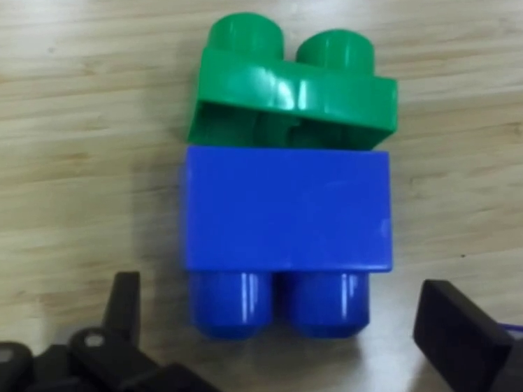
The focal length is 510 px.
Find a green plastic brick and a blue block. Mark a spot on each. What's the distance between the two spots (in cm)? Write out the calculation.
Green plastic brick: pixel (310, 103), depth ~ 15.4 cm
Blue block: pixel (288, 216), depth ~ 15.2 cm
Gap across the image ~ 3.5 cm
Depth gap = 15.4 - 15.2 = 0.2 cm
Distance = sqrt(gap across the image**2 + depth gap**2) = sqrt(3.5**2 + 0.2**2) = 3.5 cm
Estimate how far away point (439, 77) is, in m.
0.194
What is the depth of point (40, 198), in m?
0.175
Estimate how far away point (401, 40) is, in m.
0.194
